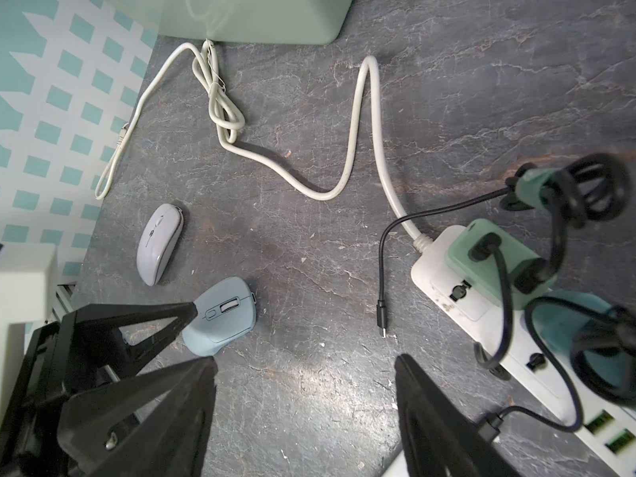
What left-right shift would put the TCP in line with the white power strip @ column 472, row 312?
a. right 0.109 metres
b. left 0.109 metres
a

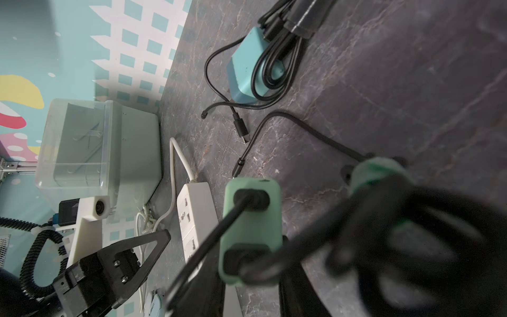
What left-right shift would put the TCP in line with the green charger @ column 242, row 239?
Left 0.004 metres.

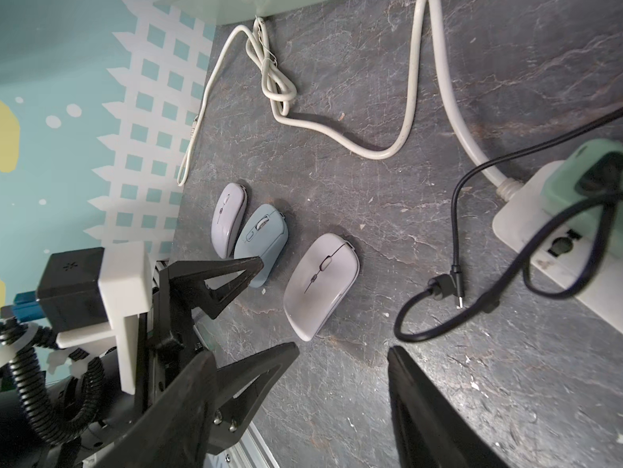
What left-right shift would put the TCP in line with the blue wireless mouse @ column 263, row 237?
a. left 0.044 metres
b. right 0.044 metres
a

